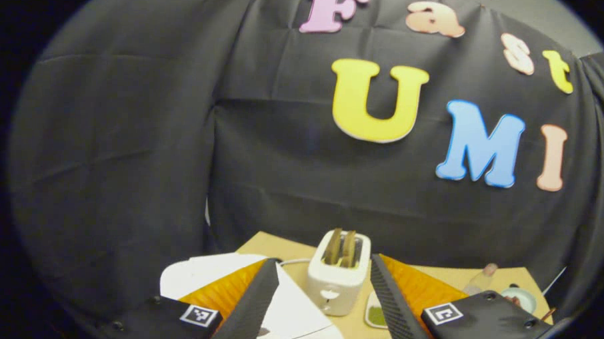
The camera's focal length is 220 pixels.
I'm wondering how far the surface at (x=304, y=101) is from the toaster seen at (x=338, y=279). Round it.
69 cm
What distance is there between the surface at (x=161, y=221) and the surface at (x=435, y=132)? Round it.
113 cm
How far does the surface at (x=407, y=19) lie from the point of view of this shot? Round it.
58 cm
